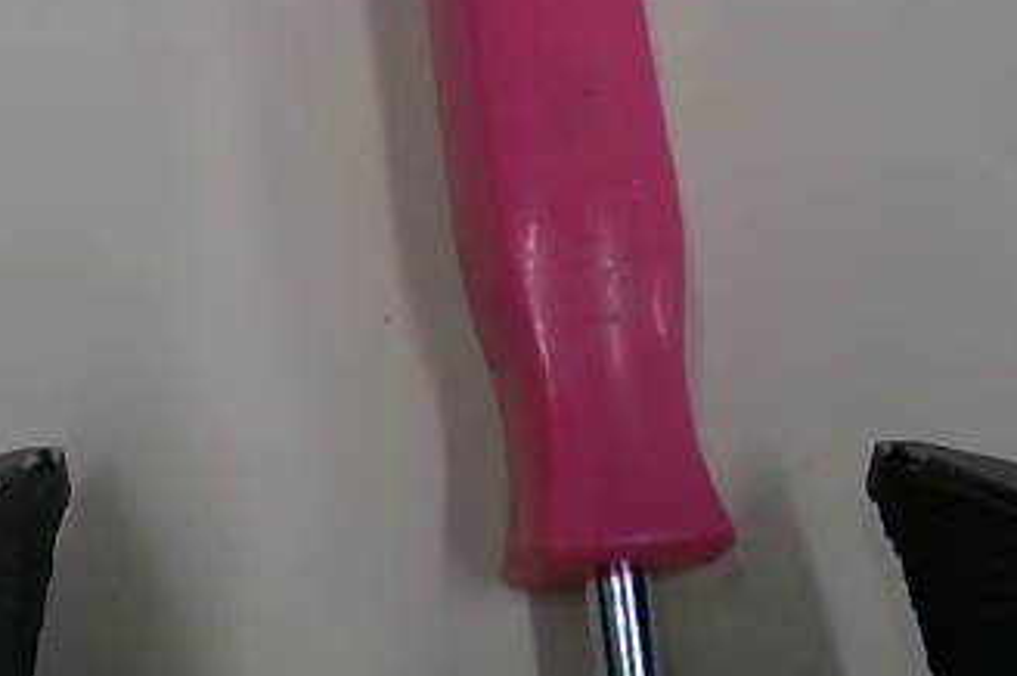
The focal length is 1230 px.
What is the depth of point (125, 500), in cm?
11.3
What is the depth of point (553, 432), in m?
0.10
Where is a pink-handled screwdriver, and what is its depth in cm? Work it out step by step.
Location: (559, 169)
Edge pixels: (505, 443), (689, 415)
Size in pixels = √((689 - 505)² + (443 - 415)²) = 186 px
Real size ≈ 1.6 cm
Depth = focal length × real size / size in pixels = 1230 × 1.6 / 186 = 10.6 cm
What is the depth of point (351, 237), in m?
0.12
